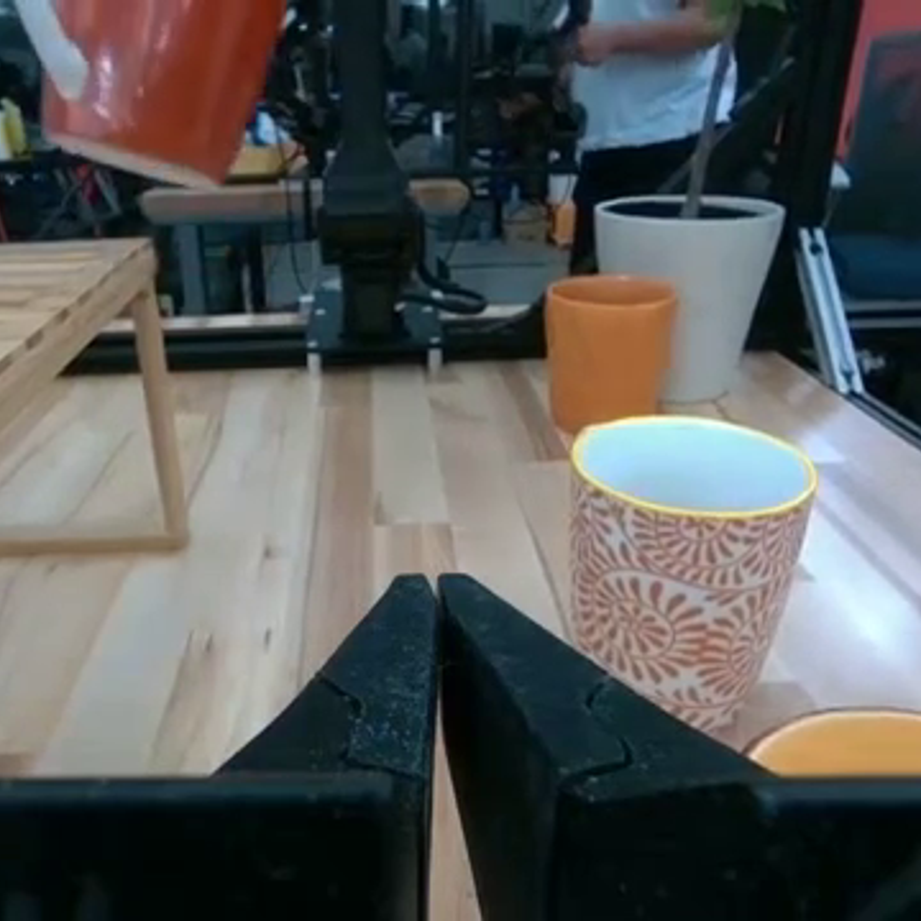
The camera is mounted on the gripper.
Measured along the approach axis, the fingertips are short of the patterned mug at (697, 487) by 9.0 in.
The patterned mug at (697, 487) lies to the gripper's right.
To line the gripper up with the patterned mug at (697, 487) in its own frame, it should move 5.3 in right and 2.8 in down.
